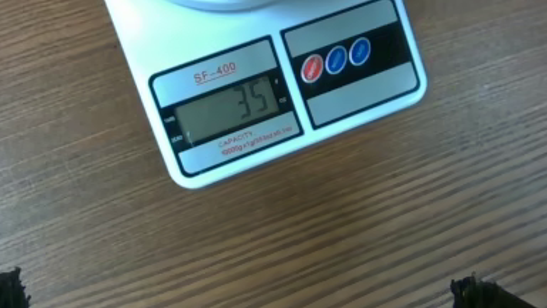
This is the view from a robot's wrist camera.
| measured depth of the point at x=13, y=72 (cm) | 23.7 |
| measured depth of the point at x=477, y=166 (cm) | 28.5 |
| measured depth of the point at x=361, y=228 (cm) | 26.9 |
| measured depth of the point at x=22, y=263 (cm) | 23.4 |
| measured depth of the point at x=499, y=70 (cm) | 29.0 |
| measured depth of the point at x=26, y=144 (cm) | 23.6 |
